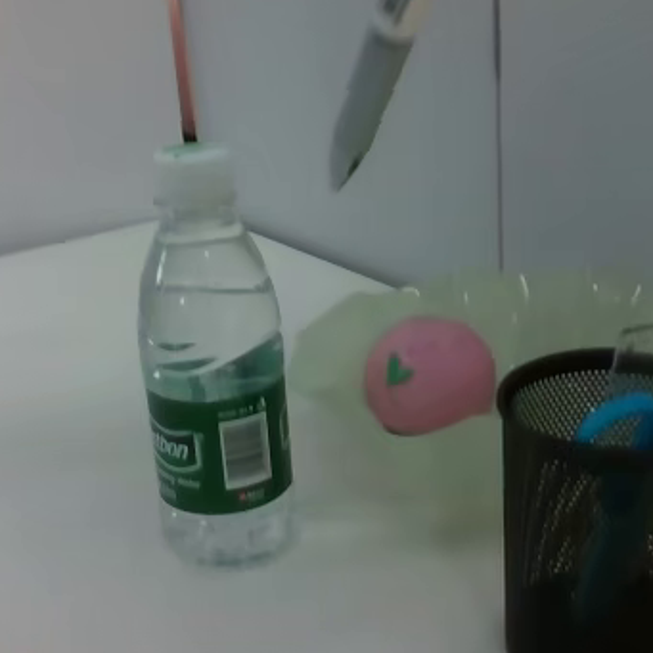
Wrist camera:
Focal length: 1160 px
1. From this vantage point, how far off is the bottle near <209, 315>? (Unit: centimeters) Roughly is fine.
In this image, the depth of the bottle near <209, 315> is roughly 46 centimeters.
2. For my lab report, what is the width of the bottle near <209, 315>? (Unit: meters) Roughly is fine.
The true width of the bottle near <209, 315> is 0.06 meters.
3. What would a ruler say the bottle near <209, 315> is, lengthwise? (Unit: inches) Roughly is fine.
The longest side of the bottle near <209, 315> is approximately 7 inches.
